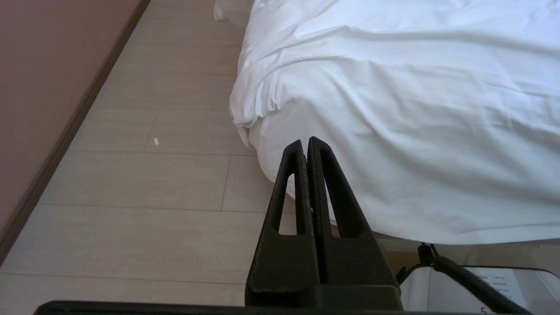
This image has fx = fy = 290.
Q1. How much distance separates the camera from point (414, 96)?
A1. around 32.8 centimetres

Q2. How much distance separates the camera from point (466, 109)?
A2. around 32.3 centimetres

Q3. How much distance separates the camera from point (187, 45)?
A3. around 125.2 centimetres

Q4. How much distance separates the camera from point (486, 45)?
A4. around 32.6 centimetres

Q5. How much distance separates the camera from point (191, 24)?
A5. around 134.2 centimetres

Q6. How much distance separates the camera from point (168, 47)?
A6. around 124.5 centimetres

